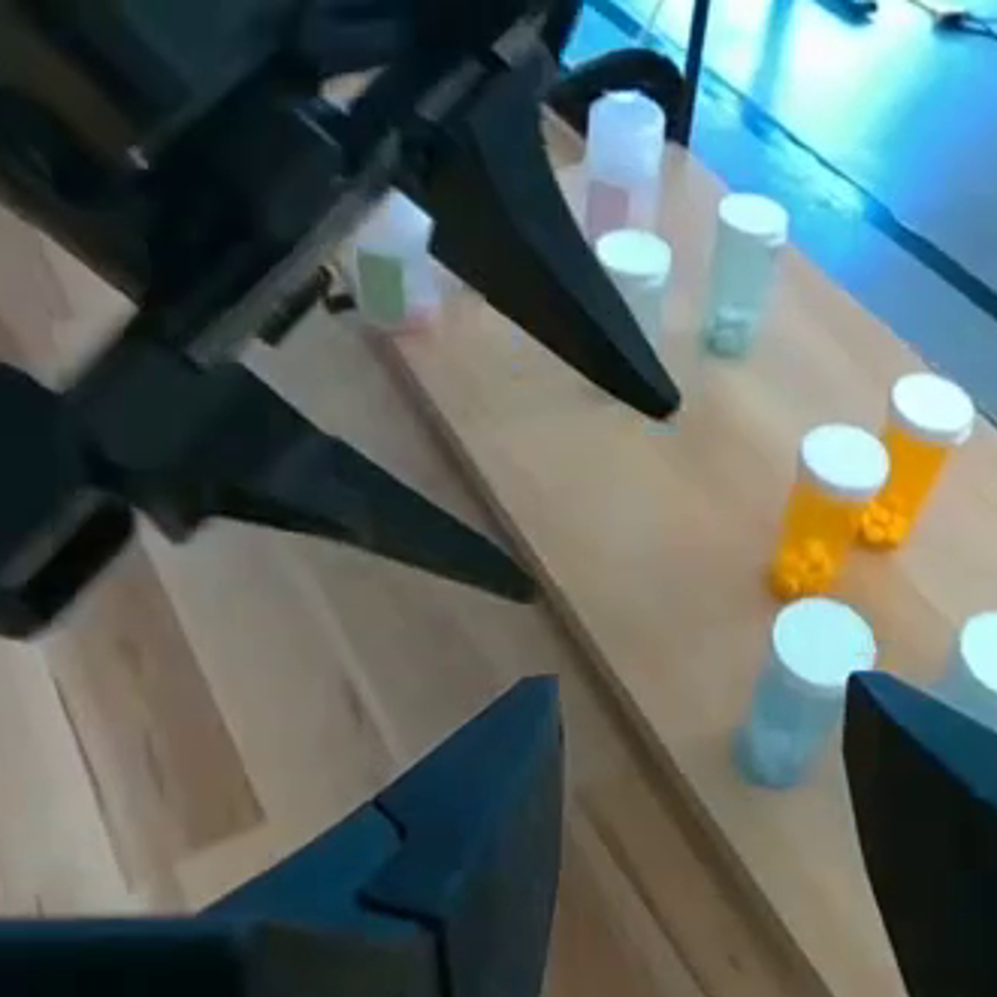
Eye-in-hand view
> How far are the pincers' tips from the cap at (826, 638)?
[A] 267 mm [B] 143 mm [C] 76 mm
[B]
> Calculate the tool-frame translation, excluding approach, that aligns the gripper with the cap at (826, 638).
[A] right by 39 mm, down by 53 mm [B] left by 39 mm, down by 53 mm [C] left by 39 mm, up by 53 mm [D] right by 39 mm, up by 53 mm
[A]
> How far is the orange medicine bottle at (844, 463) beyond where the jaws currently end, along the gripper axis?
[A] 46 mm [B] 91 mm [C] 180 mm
[C]
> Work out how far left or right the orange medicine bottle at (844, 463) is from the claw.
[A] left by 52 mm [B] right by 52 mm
[B]
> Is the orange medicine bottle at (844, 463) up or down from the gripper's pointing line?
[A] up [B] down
[B]
